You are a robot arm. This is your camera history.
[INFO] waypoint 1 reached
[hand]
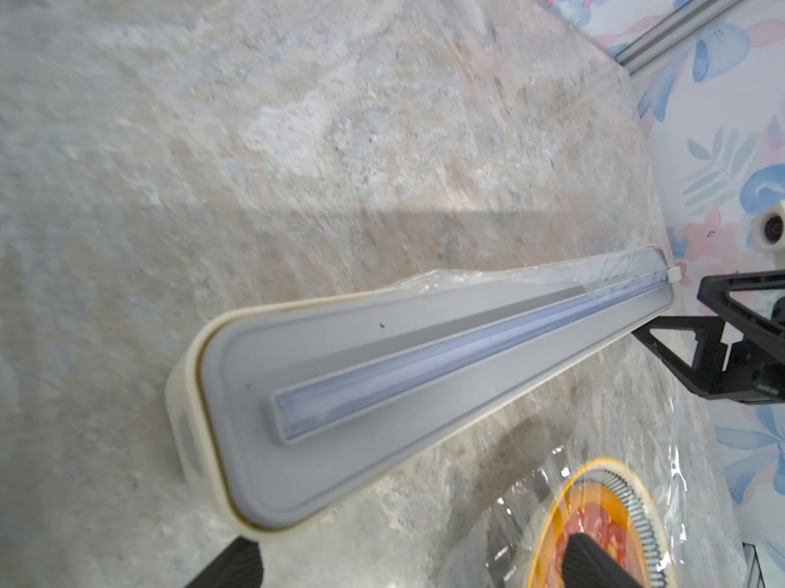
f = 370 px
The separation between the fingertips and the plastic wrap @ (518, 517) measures 6.3 in.
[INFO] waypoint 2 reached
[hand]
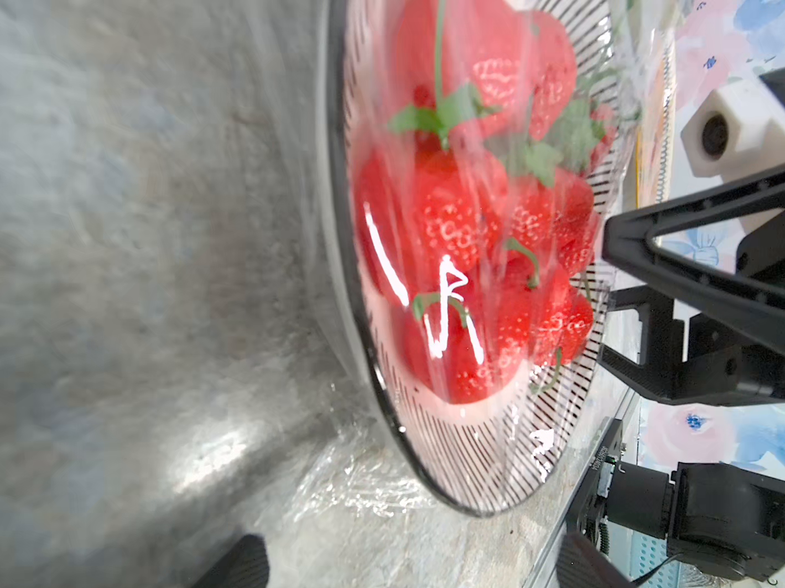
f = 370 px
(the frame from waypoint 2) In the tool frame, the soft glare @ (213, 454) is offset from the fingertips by 1.8 in left, 1.1 in up and 0.1 in forward.
